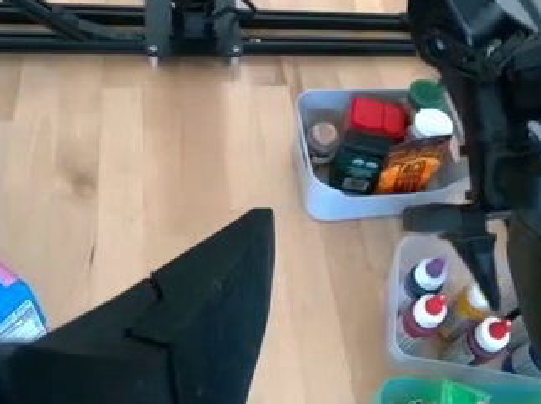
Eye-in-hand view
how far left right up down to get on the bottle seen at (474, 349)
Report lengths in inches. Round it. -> right by 4 in, down by 12 in
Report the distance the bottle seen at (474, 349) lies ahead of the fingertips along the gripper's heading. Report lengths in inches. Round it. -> 12 in
